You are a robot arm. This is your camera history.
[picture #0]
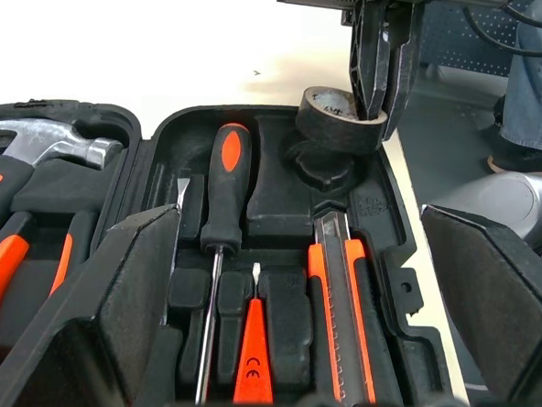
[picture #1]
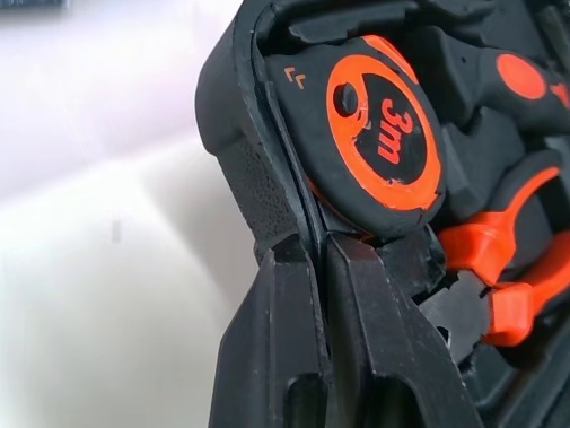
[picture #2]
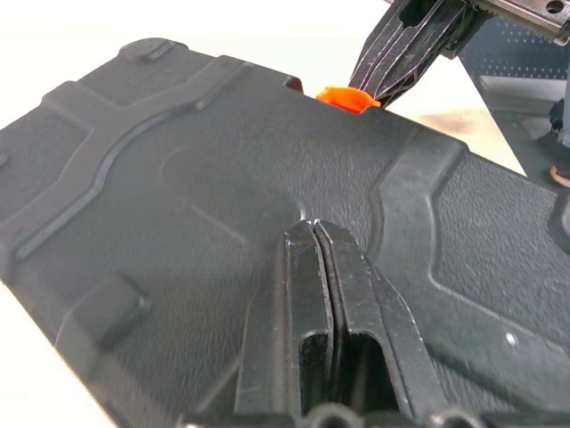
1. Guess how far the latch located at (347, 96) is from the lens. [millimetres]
157
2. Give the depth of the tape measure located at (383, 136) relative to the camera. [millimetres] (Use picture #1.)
116
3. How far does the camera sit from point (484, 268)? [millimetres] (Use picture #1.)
137
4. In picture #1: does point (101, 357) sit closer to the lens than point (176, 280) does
yes
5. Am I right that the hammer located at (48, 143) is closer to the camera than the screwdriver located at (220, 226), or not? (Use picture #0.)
no
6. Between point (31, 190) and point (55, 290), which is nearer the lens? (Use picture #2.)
point (55, 290)
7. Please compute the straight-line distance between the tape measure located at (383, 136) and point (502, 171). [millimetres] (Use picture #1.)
73
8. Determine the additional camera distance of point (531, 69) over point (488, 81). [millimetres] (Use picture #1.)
27
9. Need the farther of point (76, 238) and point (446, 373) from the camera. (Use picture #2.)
point (76, 238)
